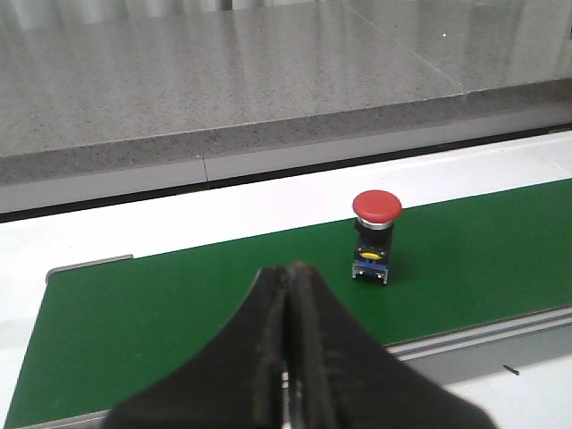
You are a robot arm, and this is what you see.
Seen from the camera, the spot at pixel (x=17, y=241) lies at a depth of 55.8 centimeters.
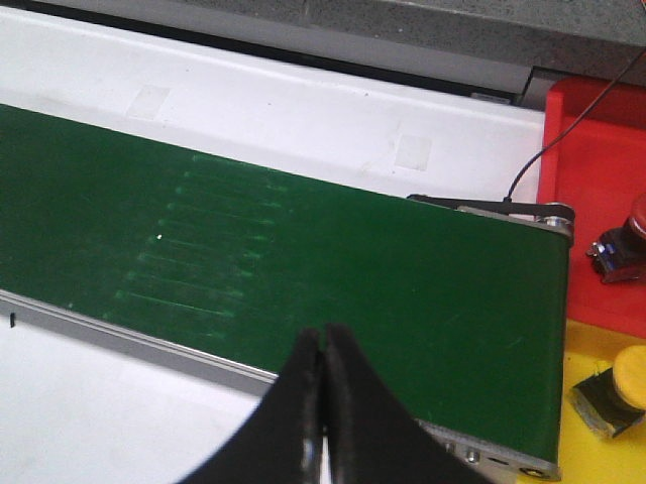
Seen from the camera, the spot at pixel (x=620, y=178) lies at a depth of 44.0 centimeters.
